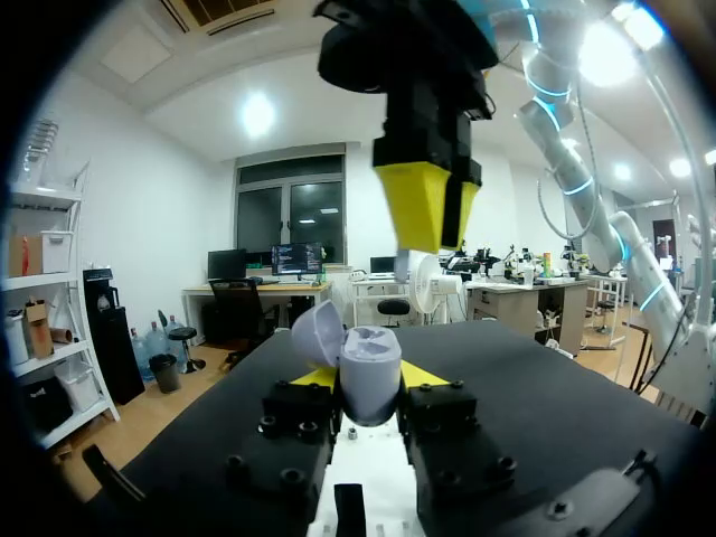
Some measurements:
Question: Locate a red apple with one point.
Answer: Can't see any red apple.

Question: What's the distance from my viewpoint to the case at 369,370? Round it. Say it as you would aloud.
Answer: Eight centimetres.

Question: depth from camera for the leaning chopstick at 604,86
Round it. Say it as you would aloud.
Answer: Not found.

